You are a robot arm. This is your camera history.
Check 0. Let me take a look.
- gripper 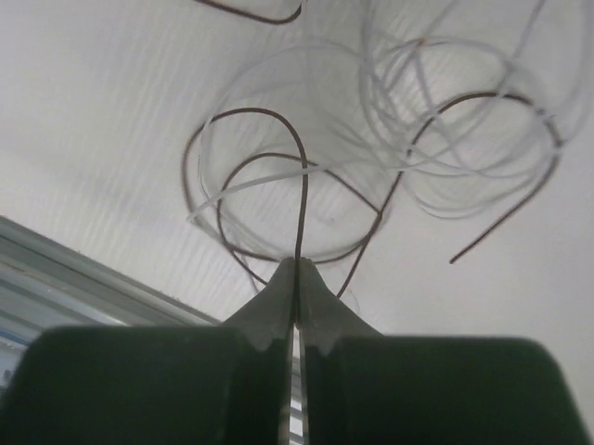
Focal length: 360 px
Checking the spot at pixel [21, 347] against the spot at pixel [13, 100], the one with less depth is the spot at pixel [13, 100].
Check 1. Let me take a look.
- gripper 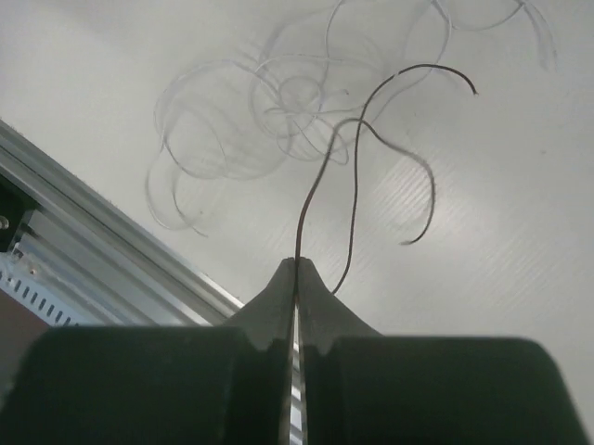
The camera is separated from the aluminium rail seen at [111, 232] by 13.8 in.
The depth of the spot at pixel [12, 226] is 13.9 in.
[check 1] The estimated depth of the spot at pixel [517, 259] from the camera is 11.6 in.
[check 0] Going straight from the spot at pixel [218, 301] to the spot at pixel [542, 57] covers 8.2 in.
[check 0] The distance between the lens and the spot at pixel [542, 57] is 5.9 in.
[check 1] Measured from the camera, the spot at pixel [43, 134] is 13.2 in away.
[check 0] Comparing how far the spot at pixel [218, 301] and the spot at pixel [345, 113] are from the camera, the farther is the spot at pixel [218, 301].
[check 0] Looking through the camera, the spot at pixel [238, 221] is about 7.8 in away.
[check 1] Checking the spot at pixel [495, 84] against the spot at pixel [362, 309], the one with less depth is the spot at pixel [495, 84].
